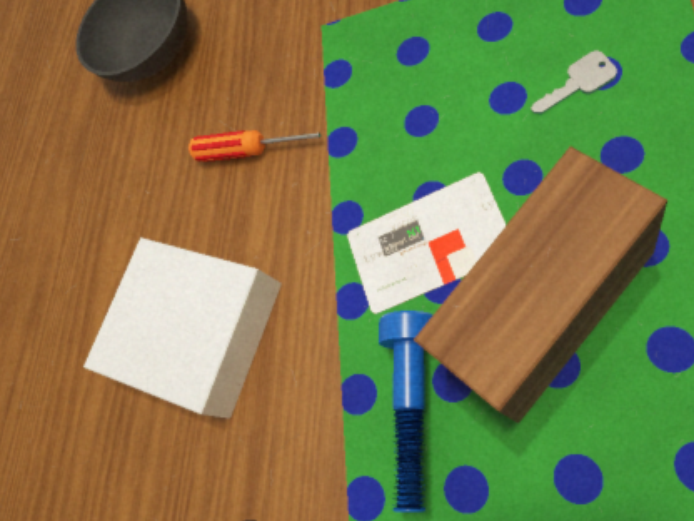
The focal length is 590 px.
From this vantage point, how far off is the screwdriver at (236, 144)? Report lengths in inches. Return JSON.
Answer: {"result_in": 15.2}
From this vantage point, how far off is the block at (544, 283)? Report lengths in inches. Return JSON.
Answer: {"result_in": 9.1}
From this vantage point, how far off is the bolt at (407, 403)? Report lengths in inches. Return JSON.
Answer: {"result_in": 11.0}
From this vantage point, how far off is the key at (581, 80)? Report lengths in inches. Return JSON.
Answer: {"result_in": 12.6}
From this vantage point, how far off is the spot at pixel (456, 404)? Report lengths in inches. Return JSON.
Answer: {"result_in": 11.5}
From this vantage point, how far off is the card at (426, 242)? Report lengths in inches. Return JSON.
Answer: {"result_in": 12.9}
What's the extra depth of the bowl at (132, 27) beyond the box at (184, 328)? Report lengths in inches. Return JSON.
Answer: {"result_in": 5.6}
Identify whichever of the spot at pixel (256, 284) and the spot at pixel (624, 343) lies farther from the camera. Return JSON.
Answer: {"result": "spot at pixel (256, 284)"}
